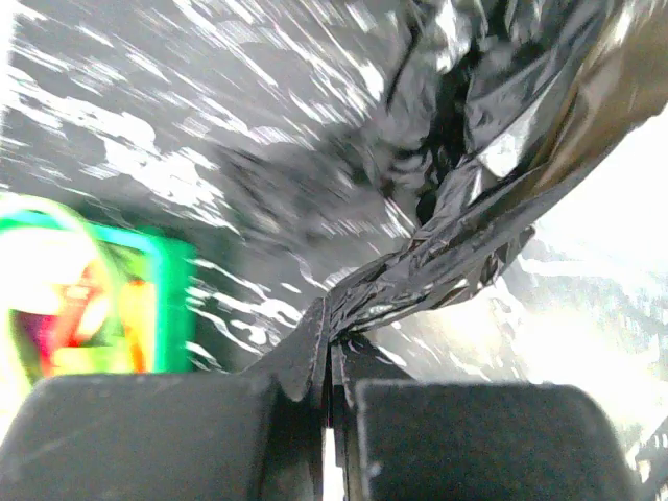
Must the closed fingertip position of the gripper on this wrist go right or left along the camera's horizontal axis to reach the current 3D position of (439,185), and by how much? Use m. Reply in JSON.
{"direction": "right", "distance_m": 0.079}

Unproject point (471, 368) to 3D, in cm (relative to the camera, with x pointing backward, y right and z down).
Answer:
(-32.1, 10.8, 9.1)

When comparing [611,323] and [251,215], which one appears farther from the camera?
[251,215]

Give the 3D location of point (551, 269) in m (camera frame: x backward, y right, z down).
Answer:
(-0.288, 0.154, 0.011)

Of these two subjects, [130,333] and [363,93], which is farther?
[130,333]

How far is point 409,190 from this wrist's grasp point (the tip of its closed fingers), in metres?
0.184

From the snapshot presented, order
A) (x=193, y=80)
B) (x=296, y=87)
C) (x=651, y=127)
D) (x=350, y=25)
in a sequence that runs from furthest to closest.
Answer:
(x=193, y=80), (x=296, y=87), (x=350, y=25), (x=651, y=127)

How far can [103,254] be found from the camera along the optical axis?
1.166ft

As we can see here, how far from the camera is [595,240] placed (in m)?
0.275

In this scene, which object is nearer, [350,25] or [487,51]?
[487,51]

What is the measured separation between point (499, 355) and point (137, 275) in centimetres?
31.9

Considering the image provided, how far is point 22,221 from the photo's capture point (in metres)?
0.374

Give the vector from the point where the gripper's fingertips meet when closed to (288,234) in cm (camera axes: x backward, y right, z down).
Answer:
(-20.4, -3.9, -3.7)

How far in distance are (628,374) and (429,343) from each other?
0.456ft

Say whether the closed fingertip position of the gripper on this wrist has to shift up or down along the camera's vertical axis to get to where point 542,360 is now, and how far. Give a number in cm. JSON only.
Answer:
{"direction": "down", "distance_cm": 6.0}

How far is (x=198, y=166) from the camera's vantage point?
1.221 feet

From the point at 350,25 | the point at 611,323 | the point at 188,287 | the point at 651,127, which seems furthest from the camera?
the point at 188,287

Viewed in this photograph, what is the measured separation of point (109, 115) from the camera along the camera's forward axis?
0.396 meters

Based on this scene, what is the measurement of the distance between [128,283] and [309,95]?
0.762 feet

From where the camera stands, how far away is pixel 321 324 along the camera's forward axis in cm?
10.9

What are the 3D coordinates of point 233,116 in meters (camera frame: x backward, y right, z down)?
(-0.350, -0.088, -0.119)

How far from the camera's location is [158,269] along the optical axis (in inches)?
13.39

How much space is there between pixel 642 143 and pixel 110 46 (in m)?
0.445

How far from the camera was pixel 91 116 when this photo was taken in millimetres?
404

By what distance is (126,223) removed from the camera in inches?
16.34

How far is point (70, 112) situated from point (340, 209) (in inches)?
12.10

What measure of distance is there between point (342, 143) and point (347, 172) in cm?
2.3
